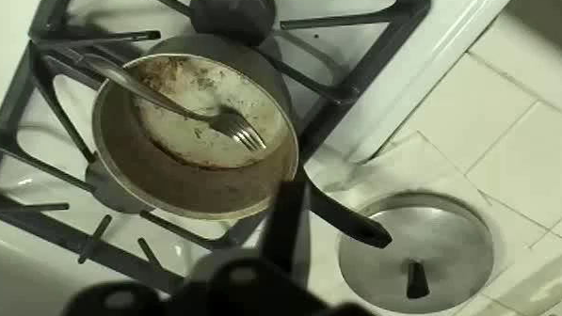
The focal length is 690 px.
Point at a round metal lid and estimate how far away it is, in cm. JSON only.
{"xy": [421, 275], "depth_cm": 67.0}
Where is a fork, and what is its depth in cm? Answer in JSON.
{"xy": [228, 121], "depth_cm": 58.7}
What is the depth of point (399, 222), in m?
0.657
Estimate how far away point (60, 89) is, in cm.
62.5
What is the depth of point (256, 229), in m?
0.711
